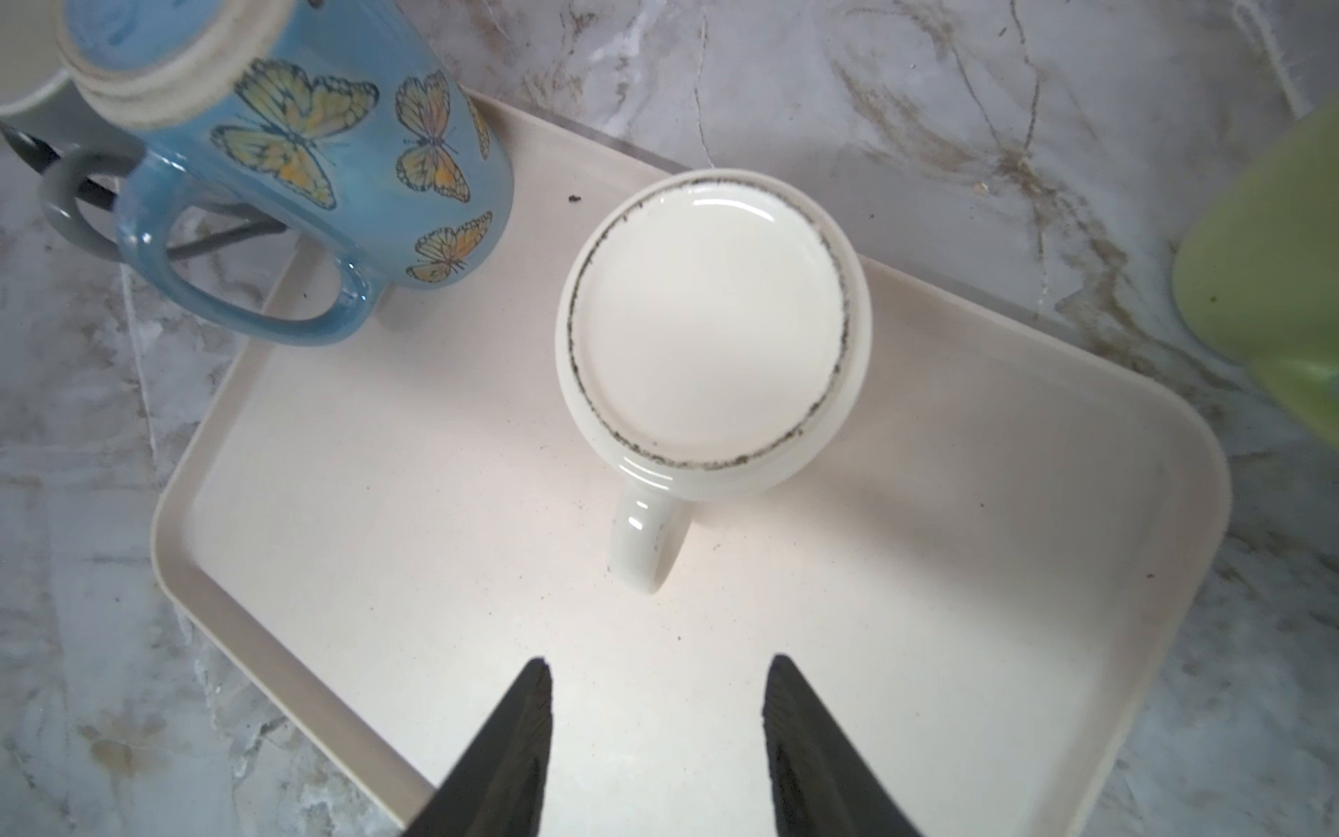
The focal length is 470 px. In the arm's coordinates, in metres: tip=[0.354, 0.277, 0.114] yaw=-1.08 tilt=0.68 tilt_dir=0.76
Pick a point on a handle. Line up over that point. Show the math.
Handle: at (160, 187)
Where the gripper would land: (713, 602)
Error right in the image ≈ -0.153 m
Error up in the image ≈ 0.120 m
Image right, in the arm's axes = (cos(yaw), sin(yaw)) = (cos(-1.08), sin(-1.08)) = (0.471, -0.882)
Image up, in the arm's axes = (-sin(yaw), cos(yaw)) = (0.882, 0.471)
Move = error right × image right + error up × image up = -0.153 × (0.471, -0.882) + 0.120 × (0.882, 0.471) = (0.034, 0.191) m
Goal = tip + move = (0.354, 0.277) + (0.034, 0.191) = (0.388, 0.468) m
Length of the move = √(0.034² + 0.191²) = 0.194 m
Already lined up (within 0.02 m)? 0.194 ≥ 0.02, so no
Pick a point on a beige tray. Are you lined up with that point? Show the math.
Beige tray: at (969, 570)
Where the gripper would land: (713, 602)
Error right in the image ≈ 0.092 m
Error up in the image ≈ 0.013 m
Image right, in the arm's axes = (cos(yaw), sin(yaw)) = (cos(-1.08), sin(-1.08)) = (0.471, -0.882)
Image up, in the arm's axes = (-sin(yaw), cos(yaw)) = (0.882, 0.471)
Move = error right × image right + error up × image up = 0.092 × (0.471, -0.882) + 0.013 × (0.882, 0.471) = (0.055, -0.075) m
Goal = tip + move = (0.354, 0.277) + (0.055, -0.075) = (0.409, 0.202) m
Length of the move = √(0.055² + (-0.075)²) = 0.093 m
Lined up (within 0.02 m)? 0.093 ≥ 0.02, so no
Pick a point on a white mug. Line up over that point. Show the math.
White mug: at (713, 309)
Where the gripper would land: (713, 602)
Error right in the image ≈ 0.011 m
Error up in the image ≈ 0.077 m
Image right, in the arm's axes = (cos(yaw), sin(yaw)) = (cos(-1.08), sin(-1.08)) = (0.471, -0.882)
Image up, in the arm's axes = (-sin(yaw), cos(yaw)) = (0.882, 0.471)
Move = error right × image right + error up × image up = 0.011 × (0.471, -0.882) + 0.077 × (0.882, 0.471) = (0.073, 0.027) m
Goal = tip + move = (0.354, 0.277) + (0.073, 0.027) = (0.427, 0.304) m
Length of the move = √(0.073² + 0.027²) = 0.078 m
Already lined up (within 0.02 m)? 0.078 ≥ 0.02, so no
